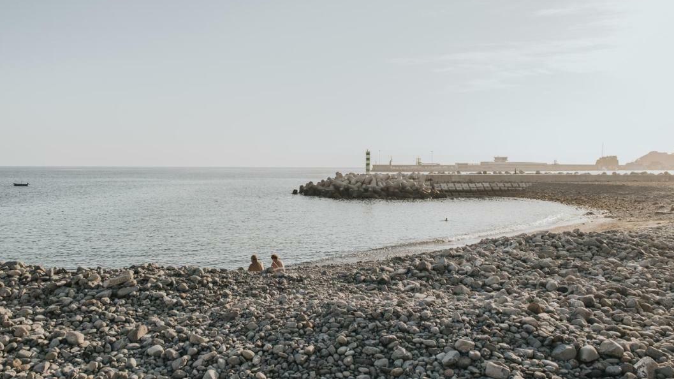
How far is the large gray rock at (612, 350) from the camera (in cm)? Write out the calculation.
Opposite edges: (598, 349), (624, 349)
Physical span ≈ 35.5 cm
Apparent span = 624 - 598 = 26 px
Focal length ≈ 470 px
Depth = focal length × physical span / apparent span = 470 × 35.5 / 26 = 641.7 cm
